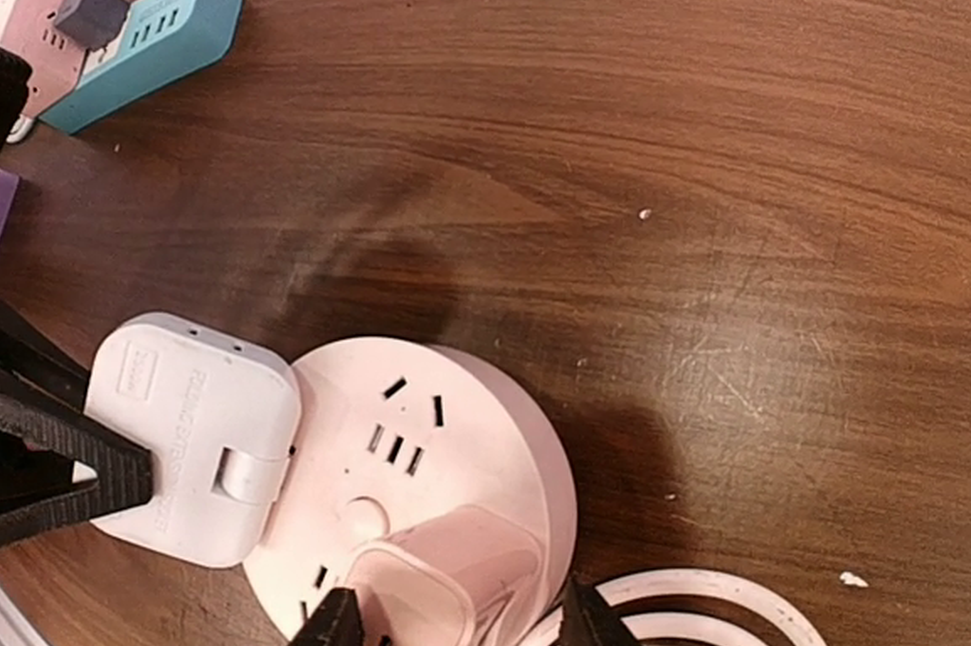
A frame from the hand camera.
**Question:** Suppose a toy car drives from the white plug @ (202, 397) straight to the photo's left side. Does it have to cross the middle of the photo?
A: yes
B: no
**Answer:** B

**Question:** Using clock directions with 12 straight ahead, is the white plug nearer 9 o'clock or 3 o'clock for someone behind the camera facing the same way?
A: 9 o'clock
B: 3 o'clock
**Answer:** A

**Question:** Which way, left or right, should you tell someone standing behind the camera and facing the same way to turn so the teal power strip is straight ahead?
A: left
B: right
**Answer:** A

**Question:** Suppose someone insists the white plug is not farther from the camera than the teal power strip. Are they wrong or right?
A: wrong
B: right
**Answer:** B

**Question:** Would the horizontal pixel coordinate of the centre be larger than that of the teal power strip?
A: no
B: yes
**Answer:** B

